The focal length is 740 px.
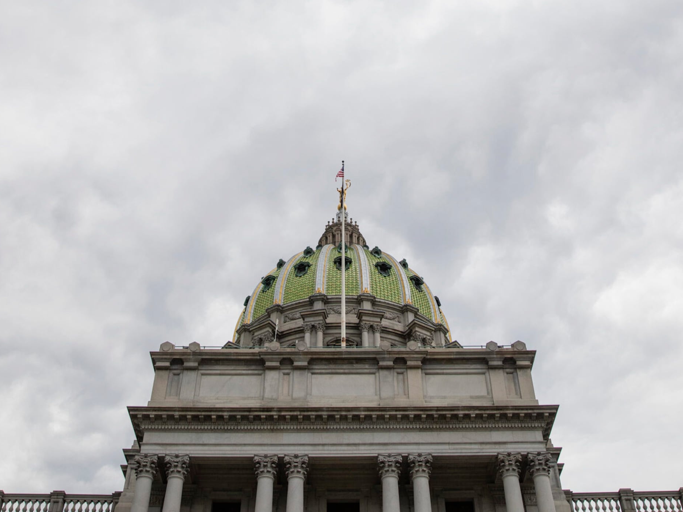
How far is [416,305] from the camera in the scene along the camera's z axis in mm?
69308

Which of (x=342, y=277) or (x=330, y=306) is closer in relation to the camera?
(x=342, y=277)

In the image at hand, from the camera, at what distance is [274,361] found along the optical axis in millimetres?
37012

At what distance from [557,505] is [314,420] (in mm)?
12522

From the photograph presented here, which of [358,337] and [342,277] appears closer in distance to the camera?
[342,277]

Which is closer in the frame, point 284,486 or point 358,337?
point 284,486

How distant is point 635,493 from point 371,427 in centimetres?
1493

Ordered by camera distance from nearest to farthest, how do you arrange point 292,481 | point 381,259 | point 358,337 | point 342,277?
point 292,481
point 342,277
point 358,337
point 381,259

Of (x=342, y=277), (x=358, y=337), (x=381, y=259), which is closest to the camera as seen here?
(x=342, y=277)

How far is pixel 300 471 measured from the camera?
3345 cm

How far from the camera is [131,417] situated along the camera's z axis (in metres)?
34.9

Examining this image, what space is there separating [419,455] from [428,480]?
1624mm

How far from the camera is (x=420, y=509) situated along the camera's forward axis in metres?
32.4

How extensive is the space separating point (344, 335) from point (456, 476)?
1227 centimetres

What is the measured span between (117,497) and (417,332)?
1280 inches

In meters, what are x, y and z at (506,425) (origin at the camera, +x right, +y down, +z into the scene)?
(7.77, 8.03, 34.57)

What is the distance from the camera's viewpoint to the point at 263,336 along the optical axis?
215ft

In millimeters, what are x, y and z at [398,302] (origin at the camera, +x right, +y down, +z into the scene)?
(5241, 4254, 67719)

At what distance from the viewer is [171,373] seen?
121 feet

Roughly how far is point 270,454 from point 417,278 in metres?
41.2

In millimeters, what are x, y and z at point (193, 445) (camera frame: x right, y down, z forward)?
(-6866, 8790, 34269)

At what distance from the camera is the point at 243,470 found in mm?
35193

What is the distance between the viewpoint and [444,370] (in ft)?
122
